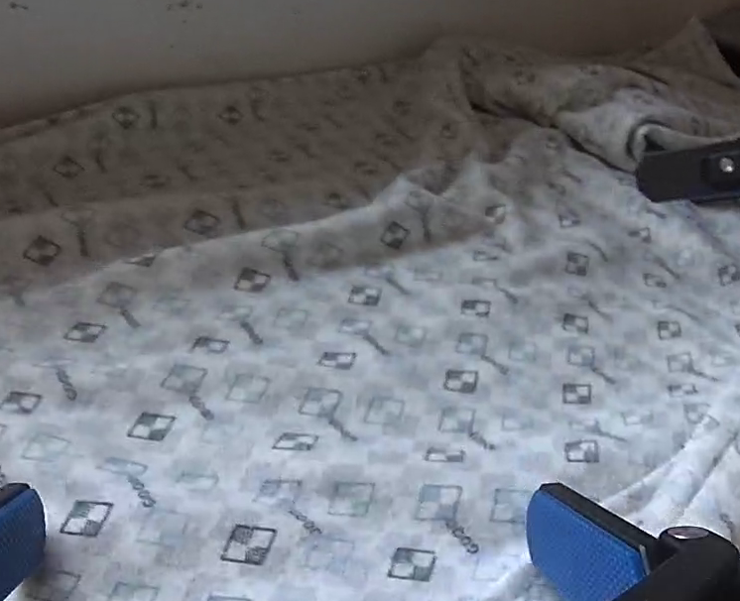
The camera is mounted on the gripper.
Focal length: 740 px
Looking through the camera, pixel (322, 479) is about 6.5 in away.
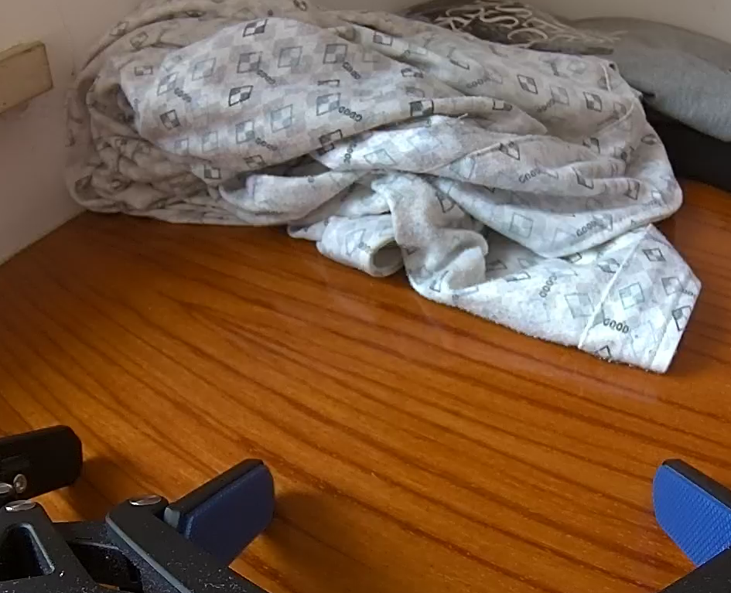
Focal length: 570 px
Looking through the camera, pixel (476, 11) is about 18.5 in away.
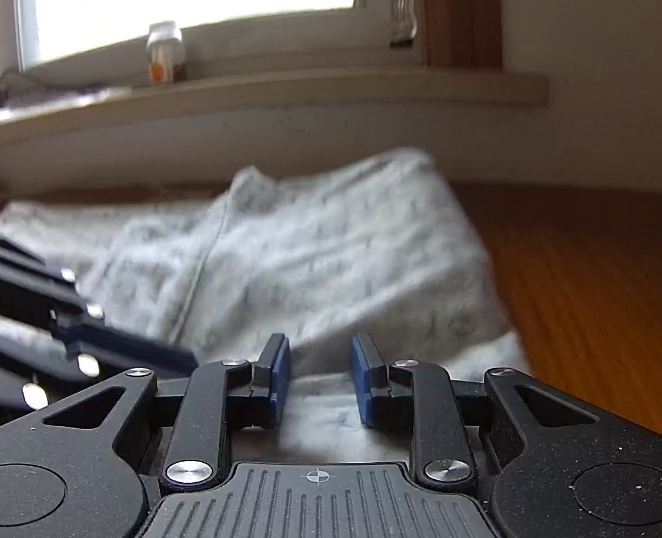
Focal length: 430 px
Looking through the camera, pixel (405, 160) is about 11.8 in away.
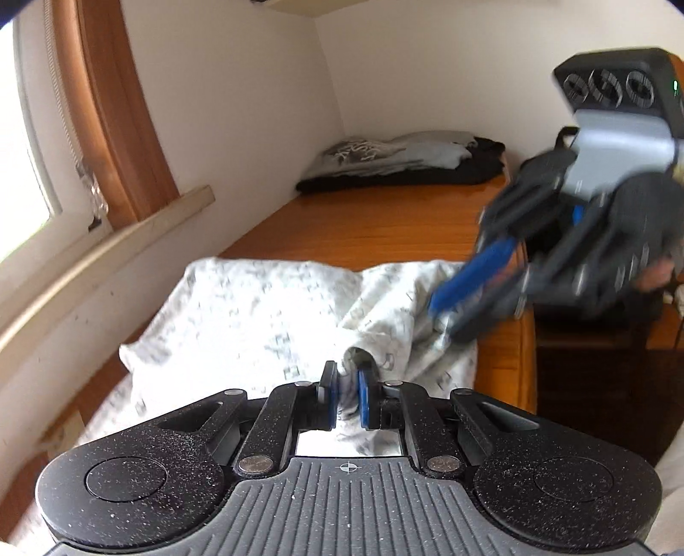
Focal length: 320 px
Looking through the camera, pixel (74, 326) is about 10.7 in away.
